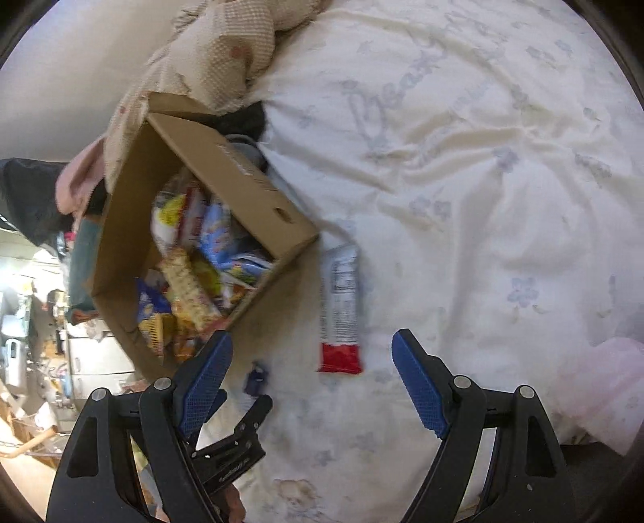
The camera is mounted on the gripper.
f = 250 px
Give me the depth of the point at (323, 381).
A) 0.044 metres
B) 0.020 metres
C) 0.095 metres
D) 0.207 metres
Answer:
D
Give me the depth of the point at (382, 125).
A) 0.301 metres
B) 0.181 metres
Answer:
B
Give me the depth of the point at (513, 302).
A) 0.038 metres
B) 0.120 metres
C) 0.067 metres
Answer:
B
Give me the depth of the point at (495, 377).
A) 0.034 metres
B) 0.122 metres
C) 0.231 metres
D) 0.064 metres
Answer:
B
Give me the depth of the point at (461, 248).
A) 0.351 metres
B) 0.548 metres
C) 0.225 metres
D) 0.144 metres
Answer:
D
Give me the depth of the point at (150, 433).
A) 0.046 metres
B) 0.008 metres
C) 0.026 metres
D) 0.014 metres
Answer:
A
